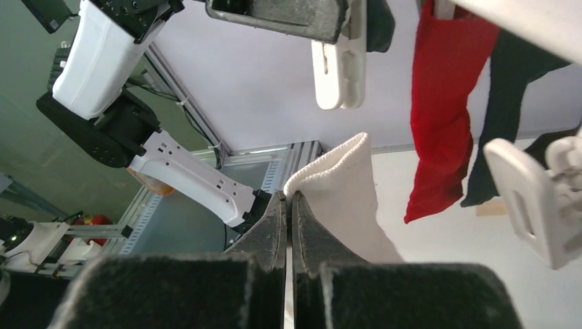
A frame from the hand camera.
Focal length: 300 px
the surface at <257, 107> distance from viewpoint:
29in
the surface at <294, 232> depth estimate:
4in
nearest pick (the surface at <442, 238>, the surface at <263, 157>):
the surface at <442, 238>
the surface at <335, 194> observed depth:
6in
depth of the surface at <235, 191>:
19in
estimated depth of the surface at <108, 232>:
32in
